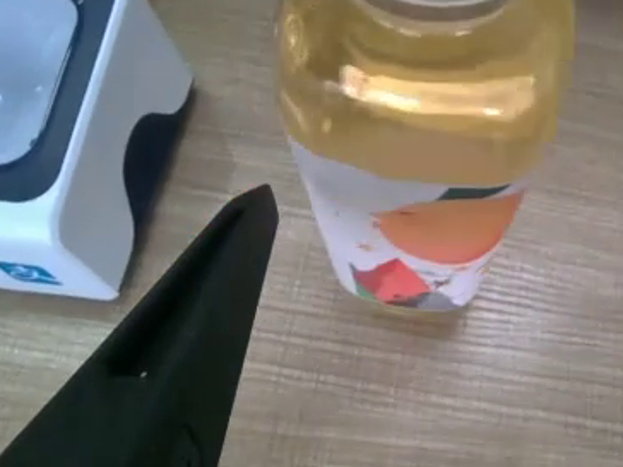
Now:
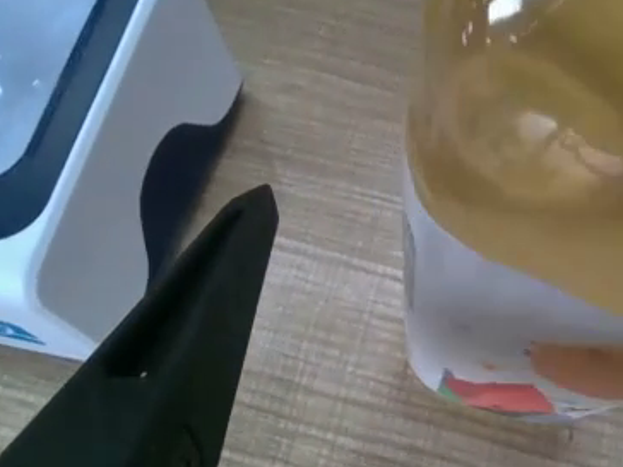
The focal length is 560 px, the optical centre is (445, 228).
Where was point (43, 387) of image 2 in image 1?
[62, 321]
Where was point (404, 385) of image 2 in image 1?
[338, 298]
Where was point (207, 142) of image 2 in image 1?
[170, 128]
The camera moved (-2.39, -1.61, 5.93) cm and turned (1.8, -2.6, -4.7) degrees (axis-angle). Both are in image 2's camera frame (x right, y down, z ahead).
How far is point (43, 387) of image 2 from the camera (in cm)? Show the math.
In image 1: (62, 321)
Lens distortion: small
Without the rotation = (62, 321) rotated by (-1.8, 2.6, 4.7) degrees = (90, 306)
Parallax in y = 306 - 387 = -81 px
Pixels from centre = 306 - 228 = 78 px
Depth = (focal length * move down - pixels from centre * move ahead) / parallax = (560 * (-1.61) - 78 * 5.93) / (-81) = (-901.6 - 462.54) / (-81) = -1364.14 / (-81) = 16.8 cm
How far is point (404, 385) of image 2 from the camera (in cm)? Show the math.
In image 1: (338, 298)
Lens distortion: small
Without the rotation = (338, 298) rotated by (-1.8, 2.6, 4.7) degrees = (358, 307)
Parallax in y = 307 - 385 = -78 px
Pixels from centre = 307 - 228 = 79 px
Depth = (focal length * move down - pixels from centre * move ahead) / parallax = (560 * (-1.61) - 79 * 5.93) / (-78) = (-901.6 - 468.47) / (-78) = -1370.07 / (-78) = 17.6 cm
